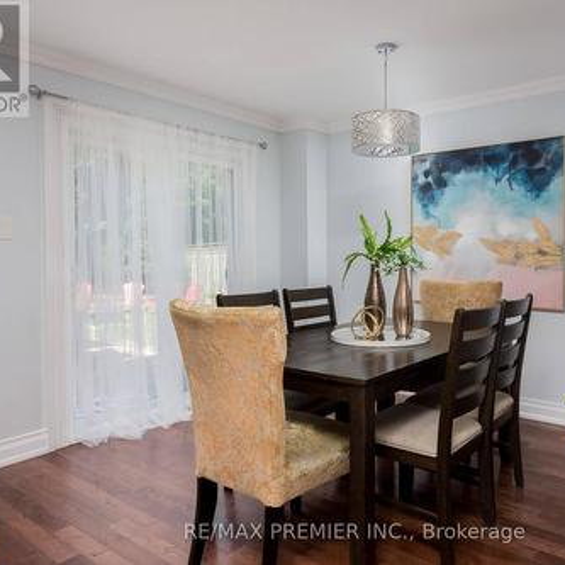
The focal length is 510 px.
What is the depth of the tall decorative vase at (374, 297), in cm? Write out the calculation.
Edges: (374, 264), (374, 339)
Real size ~ 37.2 cm
Size in the image = 339 - 264 = 75 px
Depth = focal length * real size / size in the image = 510 * 37.2 / 75 = 253.0 cm
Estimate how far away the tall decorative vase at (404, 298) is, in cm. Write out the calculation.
Edges: (403, 267), (403, 339)
Real size ~ 35.8 cm
Size in the image = 339 - 267 = 72 px
Depth = focal length * real size / size in the image = 510 * 35.8 / 72 = 253.6 cm
